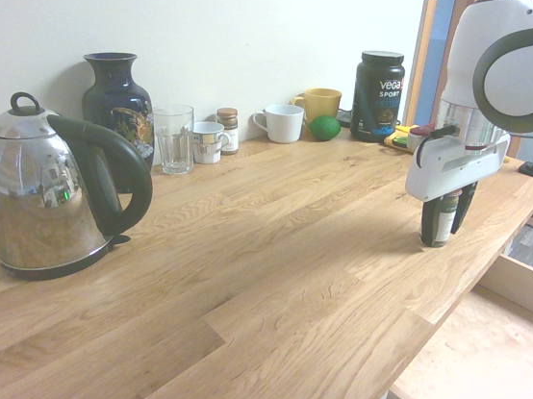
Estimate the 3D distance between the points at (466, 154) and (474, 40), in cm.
15.4
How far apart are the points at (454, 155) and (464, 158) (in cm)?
3.2
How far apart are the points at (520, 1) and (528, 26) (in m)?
0.030
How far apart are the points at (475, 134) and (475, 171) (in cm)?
8.6
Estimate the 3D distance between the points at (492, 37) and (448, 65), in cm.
6.5
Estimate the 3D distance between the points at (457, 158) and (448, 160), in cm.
2.0
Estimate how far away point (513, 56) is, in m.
0.357
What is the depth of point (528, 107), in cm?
35.7
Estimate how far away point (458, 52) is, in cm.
47.9
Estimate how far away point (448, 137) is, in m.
0.507
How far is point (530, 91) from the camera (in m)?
0.351
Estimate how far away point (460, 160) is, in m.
0.524
